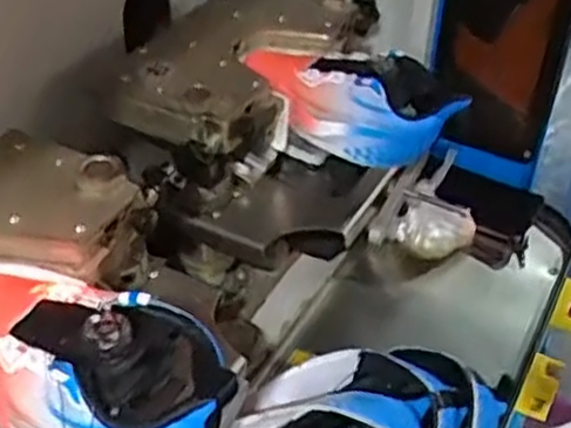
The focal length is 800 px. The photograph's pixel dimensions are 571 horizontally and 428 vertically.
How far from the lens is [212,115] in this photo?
699 mm

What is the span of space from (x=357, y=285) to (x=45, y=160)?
1.350 feet

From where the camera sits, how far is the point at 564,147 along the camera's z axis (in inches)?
46.06

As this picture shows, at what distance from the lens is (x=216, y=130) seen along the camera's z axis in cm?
70.7

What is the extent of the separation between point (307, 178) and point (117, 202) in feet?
1.037

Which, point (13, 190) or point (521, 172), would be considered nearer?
point (13, 190)

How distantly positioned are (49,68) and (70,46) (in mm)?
30

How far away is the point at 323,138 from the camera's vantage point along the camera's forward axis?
741mm

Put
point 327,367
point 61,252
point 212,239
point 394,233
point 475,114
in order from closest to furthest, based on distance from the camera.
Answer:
point 61,252 → point 327,367 → point 212,239 → point 394,233 → point 475,114

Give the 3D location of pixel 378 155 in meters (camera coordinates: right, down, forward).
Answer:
(0.084, -0.053, 0.727)

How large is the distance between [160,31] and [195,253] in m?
0.252

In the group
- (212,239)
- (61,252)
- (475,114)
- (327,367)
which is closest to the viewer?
(61,252)

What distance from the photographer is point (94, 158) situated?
614mm

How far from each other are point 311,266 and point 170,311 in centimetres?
43.4

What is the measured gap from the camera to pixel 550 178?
1.186m

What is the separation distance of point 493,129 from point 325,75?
1.549 feet

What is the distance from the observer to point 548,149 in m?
1.169

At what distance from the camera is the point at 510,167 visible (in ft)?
3.273

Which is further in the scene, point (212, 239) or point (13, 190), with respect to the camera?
point (212, 239)

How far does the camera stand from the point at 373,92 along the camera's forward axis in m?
0.709

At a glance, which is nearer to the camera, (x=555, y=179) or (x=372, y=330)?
(x=372, y=330)

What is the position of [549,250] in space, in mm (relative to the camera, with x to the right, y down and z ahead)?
(314, 43, 945)

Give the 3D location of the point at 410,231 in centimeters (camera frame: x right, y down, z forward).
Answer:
(14.0, 2.0, 89.3)
